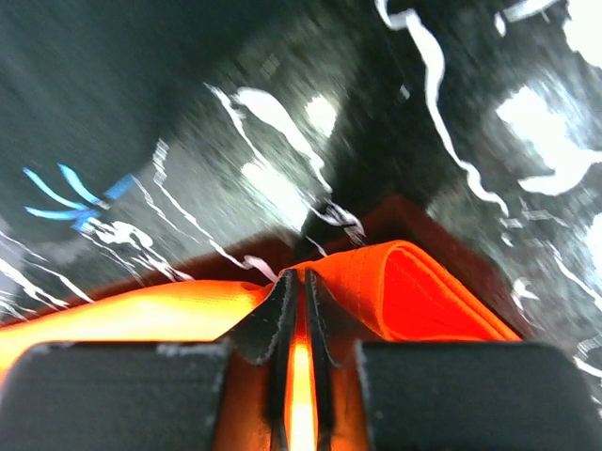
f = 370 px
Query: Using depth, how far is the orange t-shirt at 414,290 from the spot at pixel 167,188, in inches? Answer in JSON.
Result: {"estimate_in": 3.9}
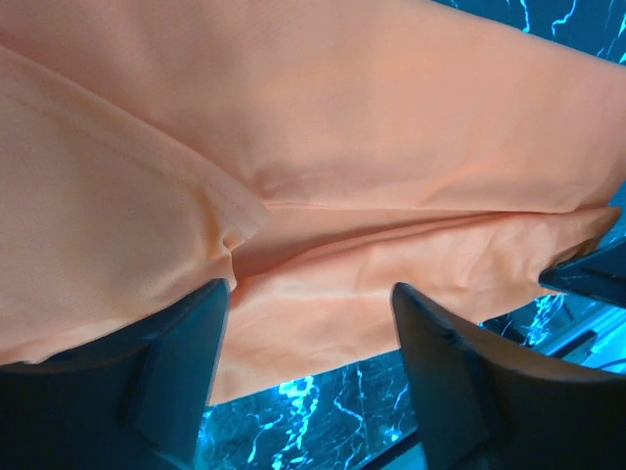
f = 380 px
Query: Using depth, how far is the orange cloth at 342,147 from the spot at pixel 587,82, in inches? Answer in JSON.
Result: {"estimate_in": 7.3}
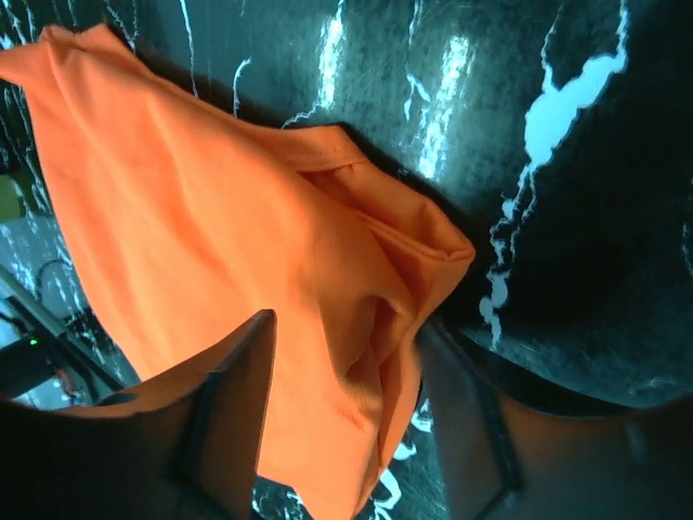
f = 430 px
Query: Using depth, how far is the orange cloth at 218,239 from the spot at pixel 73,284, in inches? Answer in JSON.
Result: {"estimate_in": 11.8}
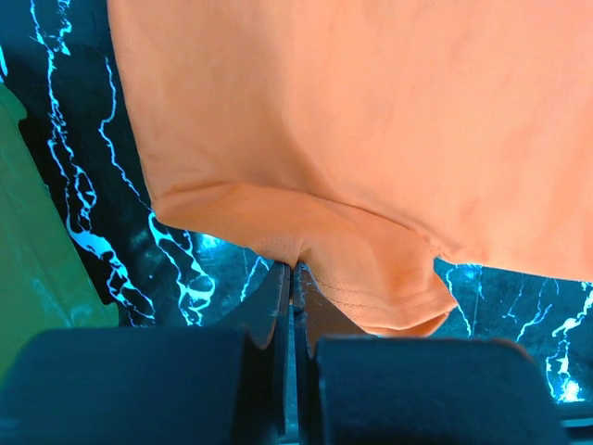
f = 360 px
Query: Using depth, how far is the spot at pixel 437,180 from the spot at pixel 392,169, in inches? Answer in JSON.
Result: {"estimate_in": 1.2}
